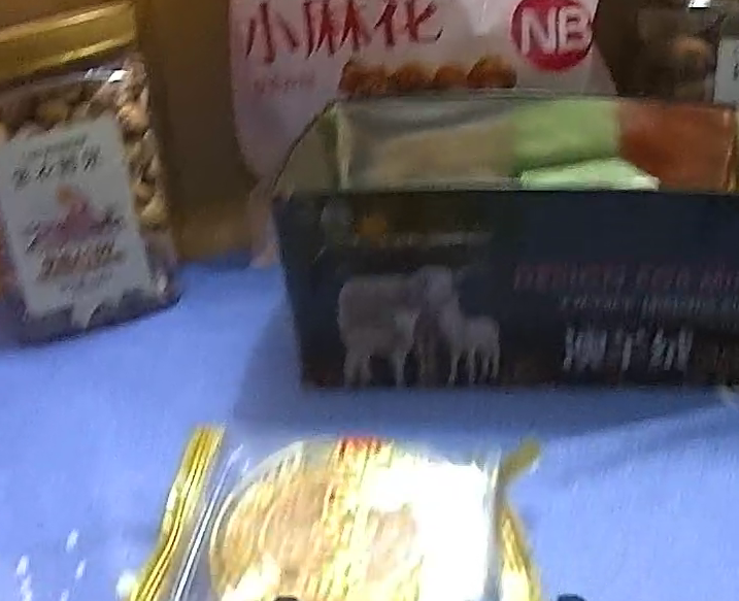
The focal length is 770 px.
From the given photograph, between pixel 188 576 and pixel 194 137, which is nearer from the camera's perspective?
pixel 188 576

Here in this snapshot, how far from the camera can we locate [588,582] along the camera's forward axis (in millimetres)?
201

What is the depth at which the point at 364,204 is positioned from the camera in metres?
0.265

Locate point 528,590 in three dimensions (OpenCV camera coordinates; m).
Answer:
(0.039, 0.072, 0.180)

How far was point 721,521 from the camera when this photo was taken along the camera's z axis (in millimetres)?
215

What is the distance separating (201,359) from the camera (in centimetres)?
33.8

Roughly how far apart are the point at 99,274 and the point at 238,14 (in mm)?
148

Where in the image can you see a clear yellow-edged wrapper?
(347, 552)

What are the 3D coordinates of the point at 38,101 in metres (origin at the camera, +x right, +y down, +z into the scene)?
(-0.155, -0.098, 0.331)

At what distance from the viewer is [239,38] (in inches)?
14.98

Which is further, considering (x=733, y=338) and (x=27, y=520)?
(x=733, y=338)

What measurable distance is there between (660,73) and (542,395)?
0.729ft

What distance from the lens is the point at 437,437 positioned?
0.885ft

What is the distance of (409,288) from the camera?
0.909 feet

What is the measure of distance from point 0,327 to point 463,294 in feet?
0.855

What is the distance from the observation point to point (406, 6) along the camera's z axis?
14.13 inches

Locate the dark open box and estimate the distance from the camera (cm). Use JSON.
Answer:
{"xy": [552, 282], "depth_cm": 26.9}

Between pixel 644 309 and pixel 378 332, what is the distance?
0.324ft

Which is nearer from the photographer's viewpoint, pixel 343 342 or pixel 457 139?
pixel 343 342
